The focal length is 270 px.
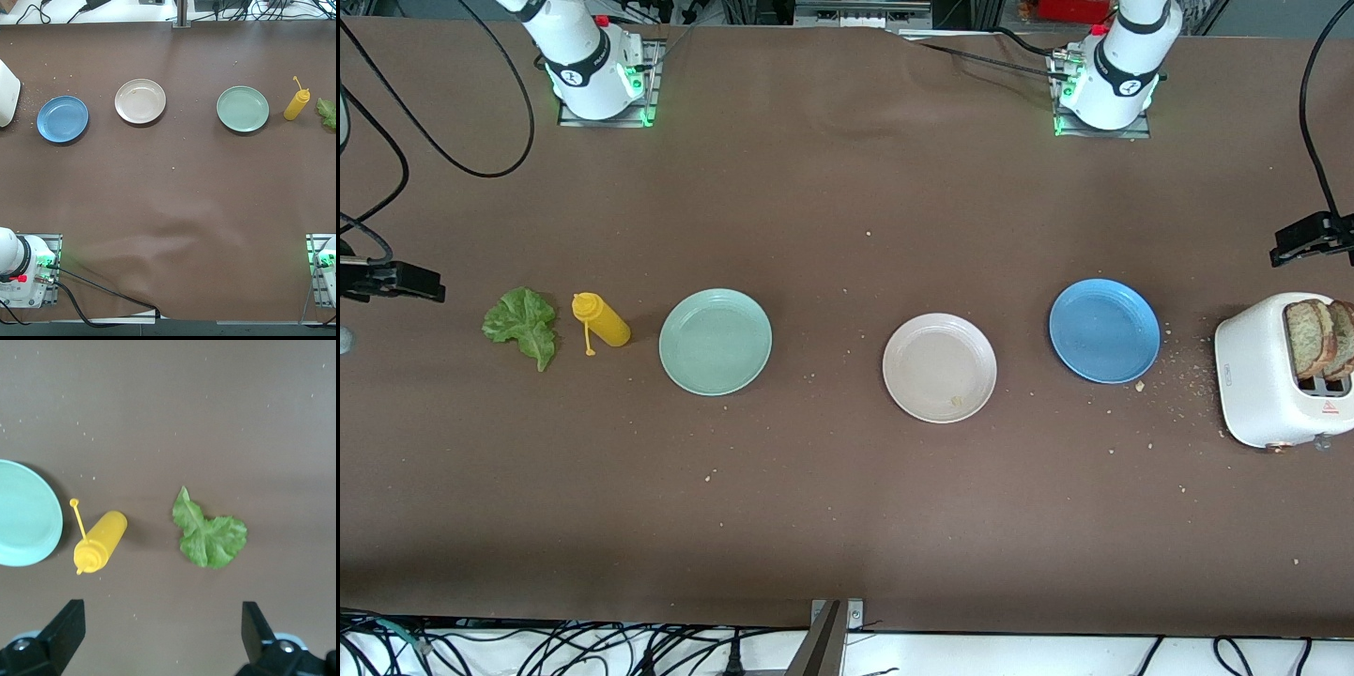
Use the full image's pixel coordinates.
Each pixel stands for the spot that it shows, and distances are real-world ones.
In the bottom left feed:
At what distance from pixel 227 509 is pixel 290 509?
116mm

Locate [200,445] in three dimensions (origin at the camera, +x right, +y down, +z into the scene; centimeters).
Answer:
(5.6, -10.8, 46.4)

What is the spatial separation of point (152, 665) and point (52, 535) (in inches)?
14.40

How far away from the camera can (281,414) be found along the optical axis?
44.1 cm

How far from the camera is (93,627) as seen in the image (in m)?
0.586

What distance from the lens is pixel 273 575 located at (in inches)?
20.66

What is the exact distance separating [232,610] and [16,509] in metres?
0.465

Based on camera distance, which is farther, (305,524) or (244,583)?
(244,583)

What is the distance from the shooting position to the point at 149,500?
49.7cm

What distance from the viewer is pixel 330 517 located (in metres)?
0.484

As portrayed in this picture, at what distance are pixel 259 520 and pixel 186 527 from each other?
5.36 inches

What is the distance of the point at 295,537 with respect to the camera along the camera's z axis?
0.500 metres

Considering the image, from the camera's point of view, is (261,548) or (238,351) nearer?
(238,351)

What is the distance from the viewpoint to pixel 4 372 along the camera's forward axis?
0.452 m

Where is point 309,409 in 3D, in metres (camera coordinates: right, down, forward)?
(0.236, -0.164, 0.435)

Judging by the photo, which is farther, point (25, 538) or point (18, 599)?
point (18, 599)

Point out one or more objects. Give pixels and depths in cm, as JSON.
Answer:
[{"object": "ruffled green lettuce leaf", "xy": [209, 535], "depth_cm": 49.6}, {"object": "yellow squeeze bottle", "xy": [99, 542], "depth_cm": 38.0}, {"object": "mint-green plate", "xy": [7, 512], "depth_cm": 51.5}]

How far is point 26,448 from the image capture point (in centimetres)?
48.5
